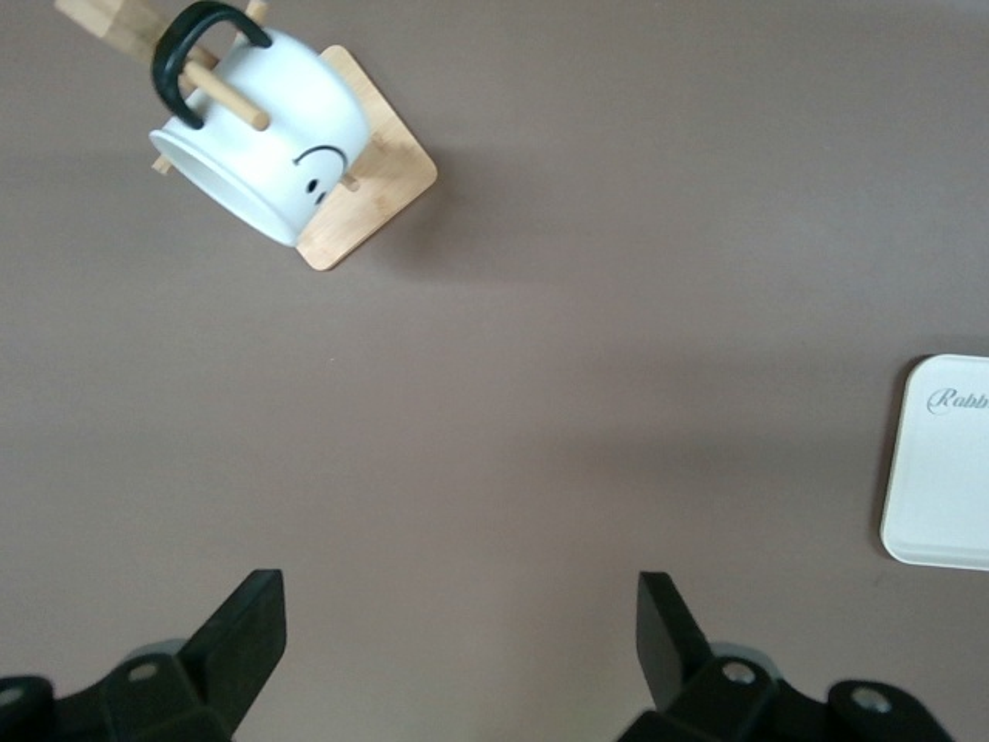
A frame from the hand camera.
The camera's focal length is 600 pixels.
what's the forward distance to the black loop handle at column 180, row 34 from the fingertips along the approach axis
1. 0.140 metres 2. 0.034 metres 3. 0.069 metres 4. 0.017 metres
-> 1
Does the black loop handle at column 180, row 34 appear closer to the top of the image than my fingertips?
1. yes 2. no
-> 1
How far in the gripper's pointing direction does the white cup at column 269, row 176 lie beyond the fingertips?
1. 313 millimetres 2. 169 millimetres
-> 2
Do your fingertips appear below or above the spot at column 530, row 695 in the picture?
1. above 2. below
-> 1
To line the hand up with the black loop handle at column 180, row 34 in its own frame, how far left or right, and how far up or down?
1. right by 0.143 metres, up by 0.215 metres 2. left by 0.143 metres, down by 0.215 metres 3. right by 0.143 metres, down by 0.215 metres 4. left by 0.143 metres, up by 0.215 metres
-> 4
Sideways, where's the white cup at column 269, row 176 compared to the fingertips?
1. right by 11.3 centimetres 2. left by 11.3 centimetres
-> 2
